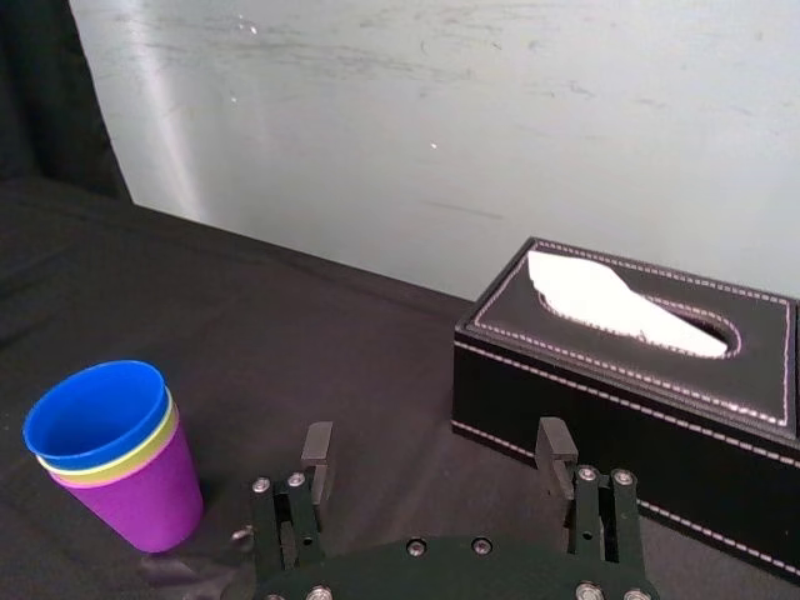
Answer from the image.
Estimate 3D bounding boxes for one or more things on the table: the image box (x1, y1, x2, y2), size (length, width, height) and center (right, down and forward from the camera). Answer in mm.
- purple cup: [50, 422, 204, 552]; [57, 20, 78]; [-133, 114, 267] mm

